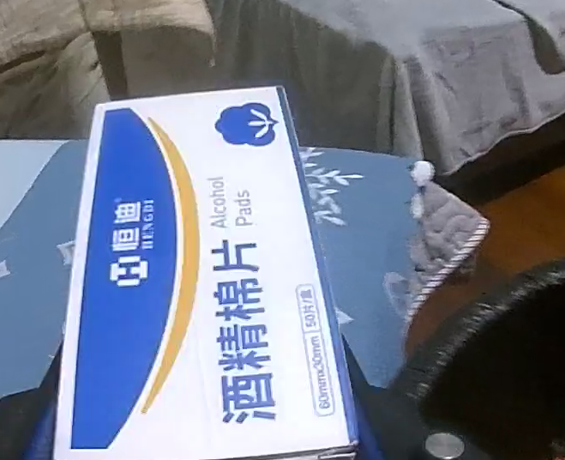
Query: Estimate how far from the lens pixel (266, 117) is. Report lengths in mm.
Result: About 137 mm.
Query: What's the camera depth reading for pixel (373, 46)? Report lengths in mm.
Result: About 784 mm.
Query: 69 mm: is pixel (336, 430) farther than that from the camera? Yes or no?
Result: Yes.
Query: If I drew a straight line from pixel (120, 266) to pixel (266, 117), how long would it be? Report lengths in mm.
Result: About 57 mm.
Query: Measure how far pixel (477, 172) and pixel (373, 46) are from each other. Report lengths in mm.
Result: About 385 mm.
